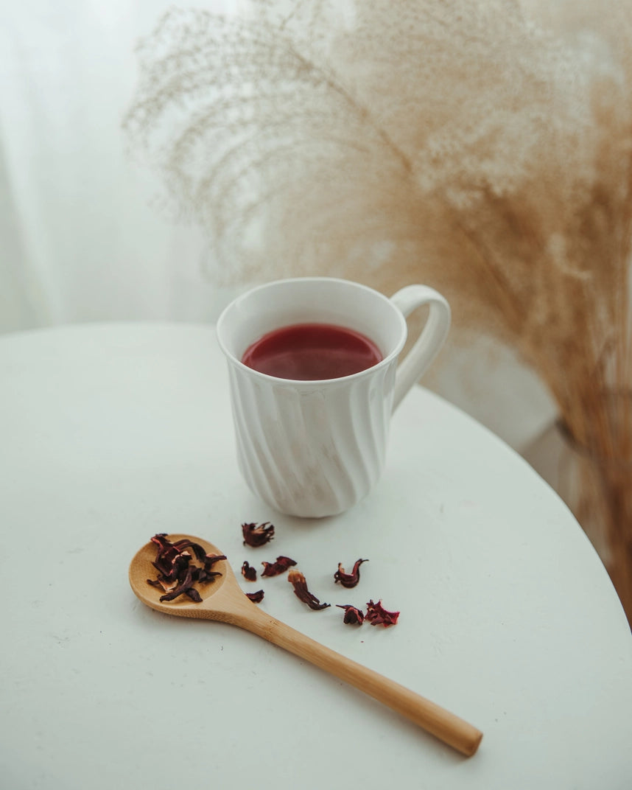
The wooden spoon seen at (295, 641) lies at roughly 44.1 centimetres from the camera.
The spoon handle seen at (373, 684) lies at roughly 42.5 centimetres from the camera.
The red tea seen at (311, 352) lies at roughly 50.3 centimetres from the camera.
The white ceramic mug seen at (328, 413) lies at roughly 46.1 centimetres from the camera.
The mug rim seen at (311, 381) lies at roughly 45.1 centimetres from the camera.
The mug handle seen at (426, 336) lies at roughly 51.7 centimetres from the camera.
